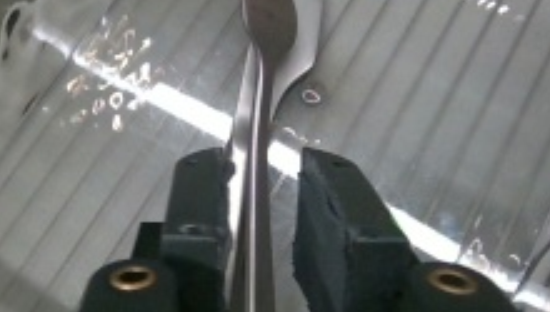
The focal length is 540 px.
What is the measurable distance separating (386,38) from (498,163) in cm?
5.1

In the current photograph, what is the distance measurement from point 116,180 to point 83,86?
0.112 ft

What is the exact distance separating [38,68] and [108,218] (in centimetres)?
5.6

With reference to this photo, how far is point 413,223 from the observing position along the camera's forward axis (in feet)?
0.523

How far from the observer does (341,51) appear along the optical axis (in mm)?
176

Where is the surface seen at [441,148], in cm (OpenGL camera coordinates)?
(4.8, 0.2, -16.7)

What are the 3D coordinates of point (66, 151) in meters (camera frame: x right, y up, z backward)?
(-0.065, 0.002, -0.162)

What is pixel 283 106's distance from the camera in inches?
6.68

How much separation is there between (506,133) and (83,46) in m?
0.133

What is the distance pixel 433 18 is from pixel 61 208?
131mm

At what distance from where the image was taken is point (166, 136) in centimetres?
16.5

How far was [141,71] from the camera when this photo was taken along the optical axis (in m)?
0.171

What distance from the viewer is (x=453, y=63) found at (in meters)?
0.176

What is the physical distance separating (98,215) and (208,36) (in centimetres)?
6.7

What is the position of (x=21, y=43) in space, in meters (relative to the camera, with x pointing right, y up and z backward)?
(-0.084, 0.037, -0.170)

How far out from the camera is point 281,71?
0.171m

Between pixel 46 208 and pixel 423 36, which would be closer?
pixel 46 208

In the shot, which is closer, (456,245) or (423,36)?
(456,245)

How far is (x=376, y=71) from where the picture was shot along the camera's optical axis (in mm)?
174

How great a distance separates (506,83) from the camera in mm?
174
